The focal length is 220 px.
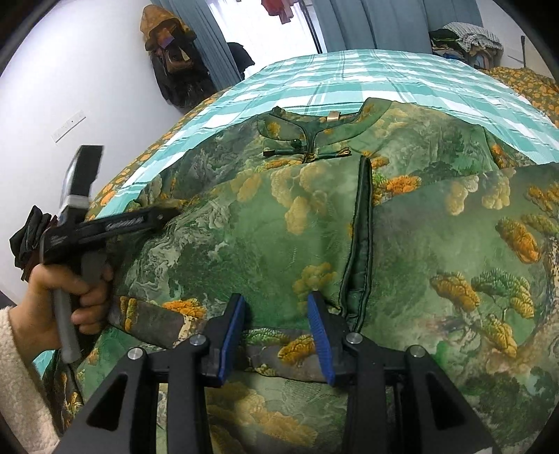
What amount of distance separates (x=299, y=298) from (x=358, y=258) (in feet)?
0.117

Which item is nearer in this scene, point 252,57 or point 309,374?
point 309,374

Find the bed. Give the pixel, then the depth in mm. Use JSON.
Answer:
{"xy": [402, 80], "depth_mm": 352}

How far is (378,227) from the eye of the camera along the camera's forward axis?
0.374ft

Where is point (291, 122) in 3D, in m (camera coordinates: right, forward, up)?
(0.017, 0.215, 0.134)

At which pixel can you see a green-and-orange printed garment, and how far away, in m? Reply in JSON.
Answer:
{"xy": [280, 227], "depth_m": 0.118}

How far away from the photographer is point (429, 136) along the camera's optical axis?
0.140 m

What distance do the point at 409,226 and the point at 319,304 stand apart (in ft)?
0.227

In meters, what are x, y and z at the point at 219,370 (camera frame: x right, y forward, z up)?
(-0.019, 0.063, -0.045)

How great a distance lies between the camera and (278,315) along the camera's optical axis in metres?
0.104

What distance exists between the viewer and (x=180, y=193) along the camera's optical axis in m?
0.225

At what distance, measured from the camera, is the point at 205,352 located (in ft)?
0.226

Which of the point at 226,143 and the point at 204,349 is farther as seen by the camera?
the point at 226,143

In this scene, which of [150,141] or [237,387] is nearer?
[237,387]

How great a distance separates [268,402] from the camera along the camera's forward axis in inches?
3.07

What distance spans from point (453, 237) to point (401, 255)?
3.5 cm

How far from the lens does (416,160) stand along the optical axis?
133 millimetres

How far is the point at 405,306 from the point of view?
3.37 inches

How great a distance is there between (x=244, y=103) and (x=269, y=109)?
0.576ft
